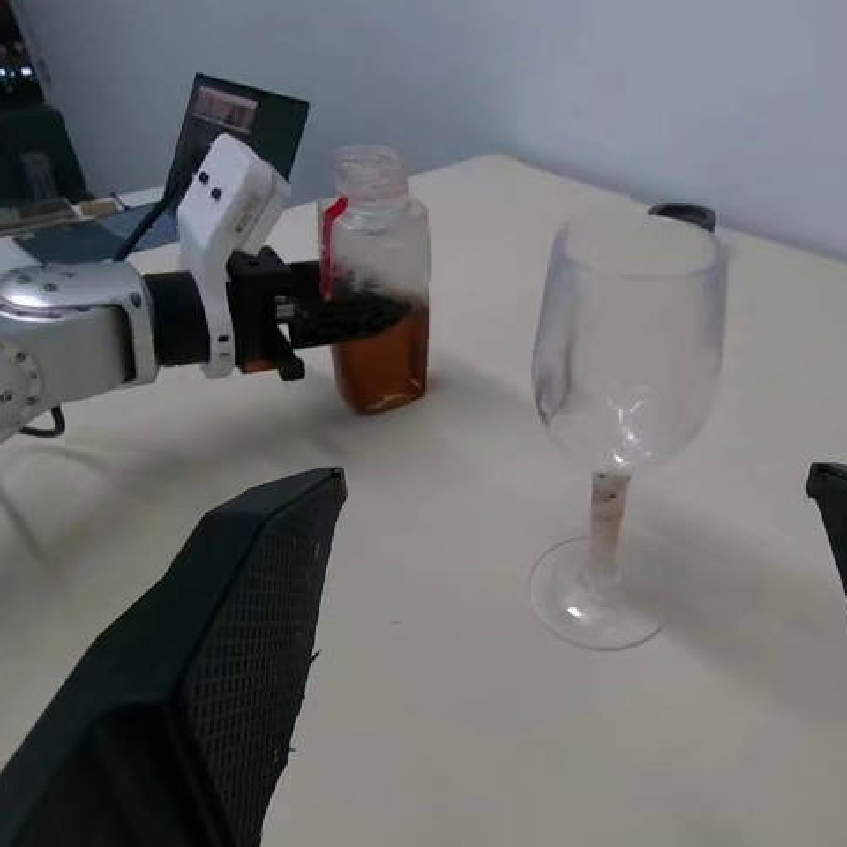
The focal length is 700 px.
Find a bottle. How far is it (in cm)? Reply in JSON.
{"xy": [373, 230], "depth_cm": 35.7}
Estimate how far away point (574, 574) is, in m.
0.33
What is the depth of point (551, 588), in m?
0.33
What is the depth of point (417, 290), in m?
0.40
